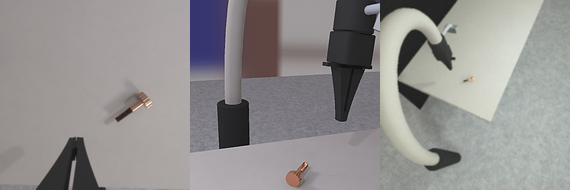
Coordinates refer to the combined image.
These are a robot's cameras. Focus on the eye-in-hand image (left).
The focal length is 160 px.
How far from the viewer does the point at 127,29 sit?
0.225 m

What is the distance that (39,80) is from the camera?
0.739 feet

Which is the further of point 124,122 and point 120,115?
point 124,122

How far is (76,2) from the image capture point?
0.208 m

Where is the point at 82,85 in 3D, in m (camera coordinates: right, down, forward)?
(-0.019, -0.014, 0.236)

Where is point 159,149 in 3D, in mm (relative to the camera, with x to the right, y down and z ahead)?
(109, 93, 283)

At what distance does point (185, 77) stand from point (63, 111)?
0.194 meters

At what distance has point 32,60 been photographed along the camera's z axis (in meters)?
0.217

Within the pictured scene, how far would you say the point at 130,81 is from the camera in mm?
245

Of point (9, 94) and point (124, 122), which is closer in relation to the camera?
point (9, 94)

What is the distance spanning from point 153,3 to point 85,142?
22.2cm

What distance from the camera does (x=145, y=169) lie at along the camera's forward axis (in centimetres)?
28.9

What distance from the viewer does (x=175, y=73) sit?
0.252 meters

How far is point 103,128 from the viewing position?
0.258m

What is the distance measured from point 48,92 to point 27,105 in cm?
3.5

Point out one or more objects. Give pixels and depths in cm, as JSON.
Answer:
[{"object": "bolt", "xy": [136, 105], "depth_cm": 23.8}]

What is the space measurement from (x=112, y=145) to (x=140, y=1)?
0.214 m
